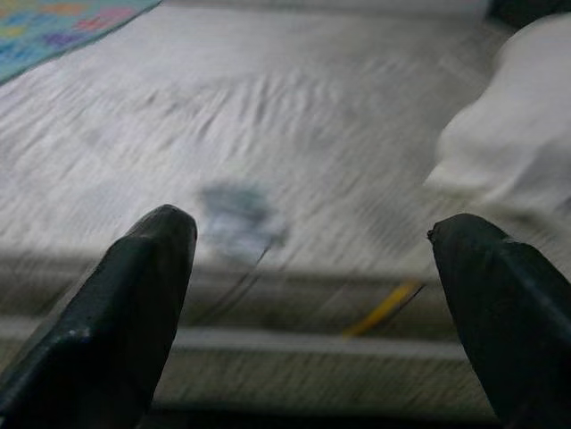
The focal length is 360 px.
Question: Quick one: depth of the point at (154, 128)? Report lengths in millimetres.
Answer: 560 mm

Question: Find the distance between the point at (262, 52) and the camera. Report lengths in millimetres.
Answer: 901 mm

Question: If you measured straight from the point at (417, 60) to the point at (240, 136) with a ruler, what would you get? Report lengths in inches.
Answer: 26.5 in

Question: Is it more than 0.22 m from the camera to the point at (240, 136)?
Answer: yes

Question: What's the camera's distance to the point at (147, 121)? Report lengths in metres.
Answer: 0.576 m

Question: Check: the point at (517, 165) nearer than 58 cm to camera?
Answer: yes

